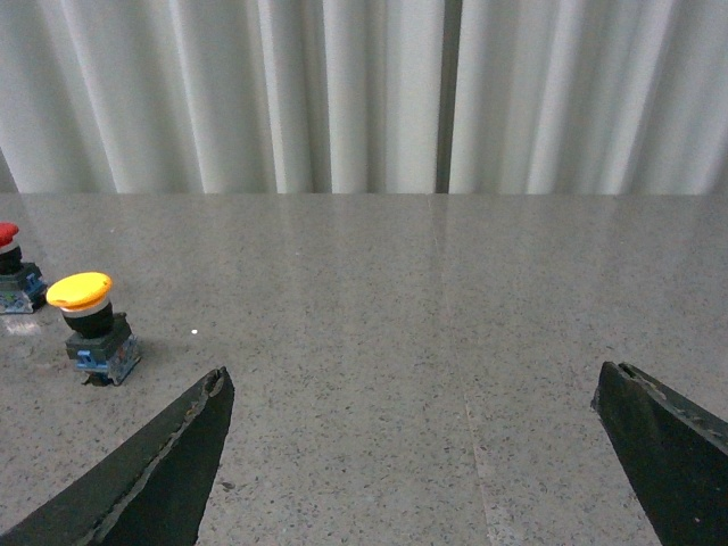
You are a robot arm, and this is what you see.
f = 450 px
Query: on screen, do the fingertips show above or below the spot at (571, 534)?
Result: Above
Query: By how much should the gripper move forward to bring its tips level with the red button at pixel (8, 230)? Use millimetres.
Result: Roughly 271 millimetres
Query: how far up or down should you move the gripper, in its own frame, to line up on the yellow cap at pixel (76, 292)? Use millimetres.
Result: 80 millimetres down
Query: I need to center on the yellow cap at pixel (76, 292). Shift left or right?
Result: Left
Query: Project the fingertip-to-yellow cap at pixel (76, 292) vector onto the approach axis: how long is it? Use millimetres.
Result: Roughly 164 millimetres
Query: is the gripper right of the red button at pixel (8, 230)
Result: Yes
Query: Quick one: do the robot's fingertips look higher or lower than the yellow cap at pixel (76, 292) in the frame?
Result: Lower
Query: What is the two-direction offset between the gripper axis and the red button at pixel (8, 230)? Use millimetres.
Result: 309 millimetres left, 85 millimetres down
